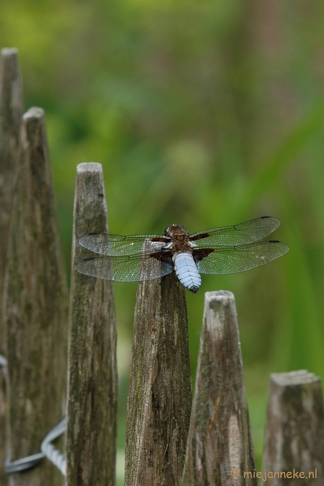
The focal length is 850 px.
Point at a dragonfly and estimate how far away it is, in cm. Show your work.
Pixel: (182, 253)
Endpoints: (78, 263), (284, 243)
Size in the image = sqrt((284 - 78)^2 + (263 - 243)^2) = 207 px
Physical size: about 7.0 cm
Distance = focal length * physical size / size in the image = 850 * 7.0 / 207 = 28.7 cm
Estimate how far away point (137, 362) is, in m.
0.220
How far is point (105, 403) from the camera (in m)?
0.251
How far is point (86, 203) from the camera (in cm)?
24.5
